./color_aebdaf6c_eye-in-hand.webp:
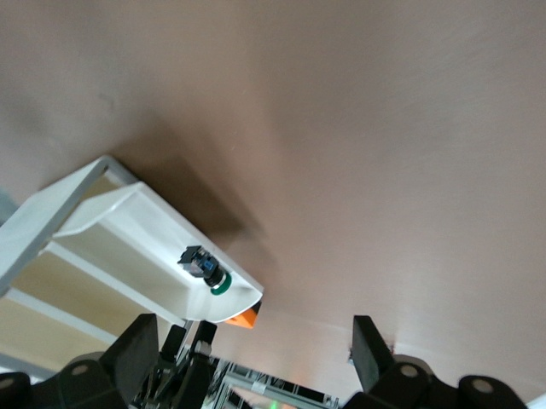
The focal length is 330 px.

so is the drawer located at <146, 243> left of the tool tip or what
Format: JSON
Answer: {"value": true}
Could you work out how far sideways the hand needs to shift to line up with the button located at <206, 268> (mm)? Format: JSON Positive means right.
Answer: {"right_mm": -86}
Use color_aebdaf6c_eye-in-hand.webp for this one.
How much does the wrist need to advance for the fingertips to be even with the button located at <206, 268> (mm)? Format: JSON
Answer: {"value_mm": 286}
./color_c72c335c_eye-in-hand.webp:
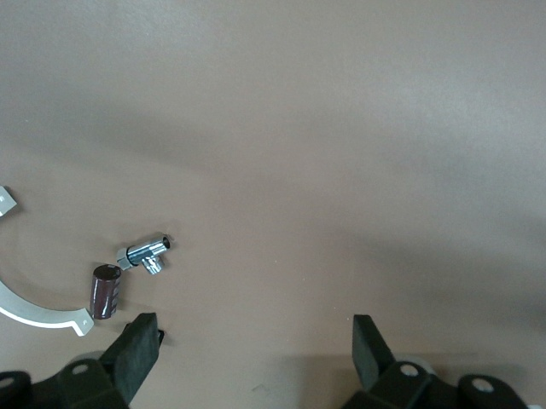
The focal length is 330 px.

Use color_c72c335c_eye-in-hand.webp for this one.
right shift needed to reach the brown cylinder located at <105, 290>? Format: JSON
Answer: {"value": false}
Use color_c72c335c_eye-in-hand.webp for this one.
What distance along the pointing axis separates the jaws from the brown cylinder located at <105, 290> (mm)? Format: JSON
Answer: {"value_mm": 210}
